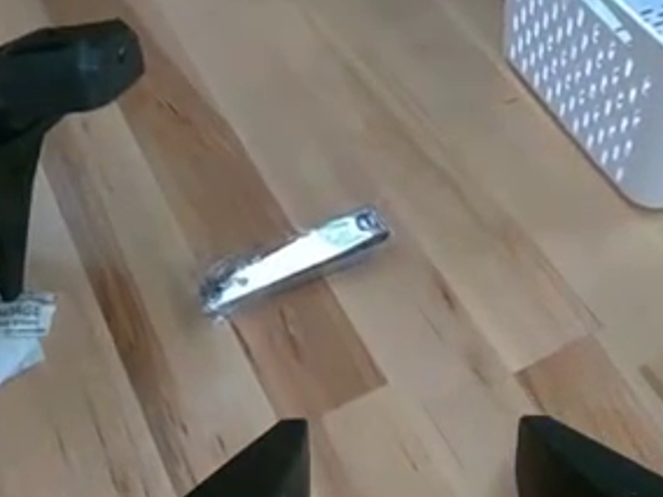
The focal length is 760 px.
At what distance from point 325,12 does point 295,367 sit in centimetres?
21.4

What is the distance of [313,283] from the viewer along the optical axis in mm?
315

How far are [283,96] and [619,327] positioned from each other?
19.3cm

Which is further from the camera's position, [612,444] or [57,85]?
[612,444]

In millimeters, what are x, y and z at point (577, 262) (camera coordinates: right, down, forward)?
(104, 6, 317)

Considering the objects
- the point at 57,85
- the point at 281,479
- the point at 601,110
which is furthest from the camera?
the point at 601,110

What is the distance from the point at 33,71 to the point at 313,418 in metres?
0.151

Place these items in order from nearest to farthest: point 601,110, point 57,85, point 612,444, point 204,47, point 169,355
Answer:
point 57,85 → point 612,444 → point 169,355 → point 601,110 → point 204,47

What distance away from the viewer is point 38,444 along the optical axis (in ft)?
0.906

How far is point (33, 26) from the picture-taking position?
16.49 inches

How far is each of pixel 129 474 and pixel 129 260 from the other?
9.6cm

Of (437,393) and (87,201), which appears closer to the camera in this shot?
(437,393)

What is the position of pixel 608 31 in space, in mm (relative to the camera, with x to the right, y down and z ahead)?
(107, -83, 296)

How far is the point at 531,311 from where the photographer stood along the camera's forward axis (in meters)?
0.304

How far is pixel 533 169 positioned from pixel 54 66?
0.209 metres

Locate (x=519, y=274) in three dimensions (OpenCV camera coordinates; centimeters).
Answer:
(7.8, 1.1, 31.5)

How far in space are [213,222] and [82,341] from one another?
0.249 ft

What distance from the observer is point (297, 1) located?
0.425 meters

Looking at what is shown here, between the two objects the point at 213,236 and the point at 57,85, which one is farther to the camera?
the point at 213,236

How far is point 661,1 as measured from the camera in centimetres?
41.2

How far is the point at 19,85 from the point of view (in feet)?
0.803

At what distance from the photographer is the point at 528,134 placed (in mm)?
362

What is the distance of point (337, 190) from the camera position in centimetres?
34.5
